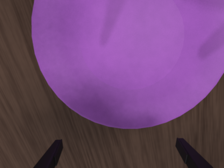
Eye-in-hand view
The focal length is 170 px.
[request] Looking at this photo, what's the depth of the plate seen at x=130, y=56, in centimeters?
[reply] ~19.2 centimeters
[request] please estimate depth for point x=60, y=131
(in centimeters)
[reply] ~23.6 centimeters
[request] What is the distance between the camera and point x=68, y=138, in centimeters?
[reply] ~24.0 centimeters
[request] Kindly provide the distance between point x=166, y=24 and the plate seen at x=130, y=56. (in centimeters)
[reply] ~5.2 centimeters
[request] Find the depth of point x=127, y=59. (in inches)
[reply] ~7.6 inches
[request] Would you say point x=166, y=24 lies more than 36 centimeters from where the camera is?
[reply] No
